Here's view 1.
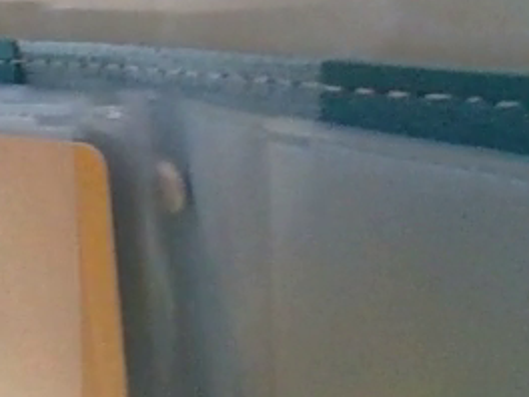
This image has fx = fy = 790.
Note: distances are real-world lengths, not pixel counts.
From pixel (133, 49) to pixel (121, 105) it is 8 mm.
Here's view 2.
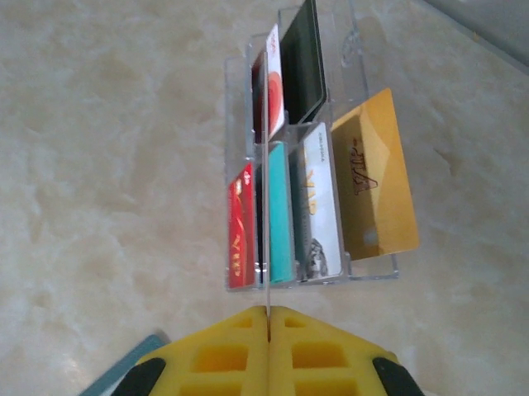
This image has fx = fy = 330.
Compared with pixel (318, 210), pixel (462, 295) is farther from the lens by 57 mm.
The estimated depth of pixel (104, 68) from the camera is 333 mm.
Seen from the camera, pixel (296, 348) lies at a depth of 69 mm.
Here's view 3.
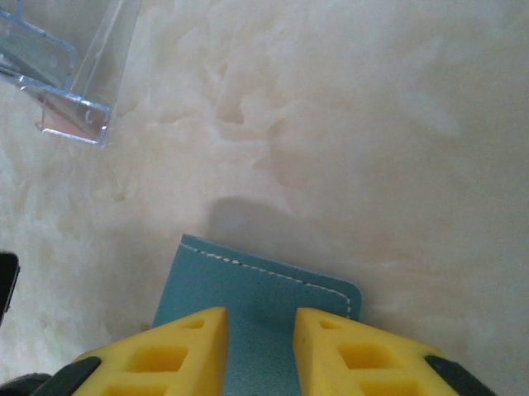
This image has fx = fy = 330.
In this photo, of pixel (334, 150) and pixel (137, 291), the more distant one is pixel (137, 291).
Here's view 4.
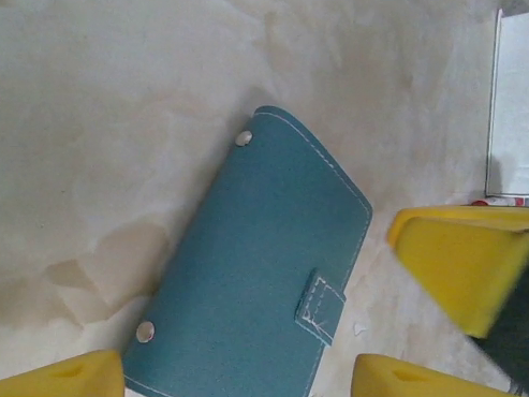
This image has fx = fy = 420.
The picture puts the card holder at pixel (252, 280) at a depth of 142 mm.
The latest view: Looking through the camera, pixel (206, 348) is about 130 mm away.
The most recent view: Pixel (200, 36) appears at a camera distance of 142 mm.
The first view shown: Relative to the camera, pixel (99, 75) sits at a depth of 91 mm.
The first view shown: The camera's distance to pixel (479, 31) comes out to 71 mm.
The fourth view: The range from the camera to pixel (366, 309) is 247 mm.
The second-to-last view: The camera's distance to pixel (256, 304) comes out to 104 mm.
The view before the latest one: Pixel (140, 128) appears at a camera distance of 158 mm.
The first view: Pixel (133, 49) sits 92 mm from the camera.
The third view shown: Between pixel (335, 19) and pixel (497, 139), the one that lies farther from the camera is pixel (335, 19).
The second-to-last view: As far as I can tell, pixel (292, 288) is 101 mm from the camera.
